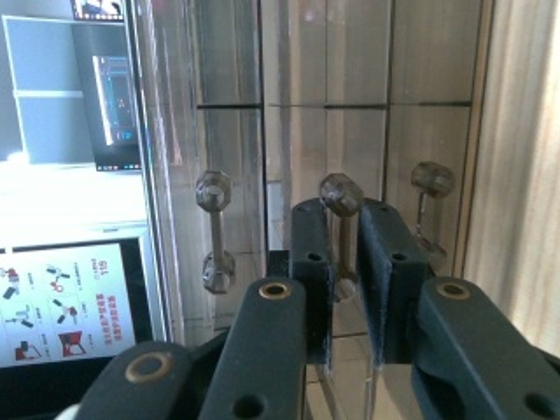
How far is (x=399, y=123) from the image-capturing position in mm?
97

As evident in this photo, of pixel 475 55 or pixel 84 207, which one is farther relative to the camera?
pixel 84 207

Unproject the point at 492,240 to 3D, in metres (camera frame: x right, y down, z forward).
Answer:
(0.071, 0.010, 0.123)

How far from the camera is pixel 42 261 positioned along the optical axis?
1.339 metres

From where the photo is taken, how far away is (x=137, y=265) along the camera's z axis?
1.378 meters

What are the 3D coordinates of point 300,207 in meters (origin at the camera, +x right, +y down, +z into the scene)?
(0.005, -0.001, 0.097)

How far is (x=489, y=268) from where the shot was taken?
0.126 metres

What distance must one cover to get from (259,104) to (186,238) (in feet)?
0.125

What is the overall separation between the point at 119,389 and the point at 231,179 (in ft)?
0.175

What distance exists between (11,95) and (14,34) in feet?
0.758

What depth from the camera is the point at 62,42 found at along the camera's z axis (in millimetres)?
1529

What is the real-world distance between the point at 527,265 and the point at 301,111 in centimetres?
8.2

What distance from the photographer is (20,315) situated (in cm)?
137.5

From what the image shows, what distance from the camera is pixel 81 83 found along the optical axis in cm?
156.8

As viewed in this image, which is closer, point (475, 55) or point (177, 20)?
point (177, 20)

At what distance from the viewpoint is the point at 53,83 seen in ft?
5.124

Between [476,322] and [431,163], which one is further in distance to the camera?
[431,163]
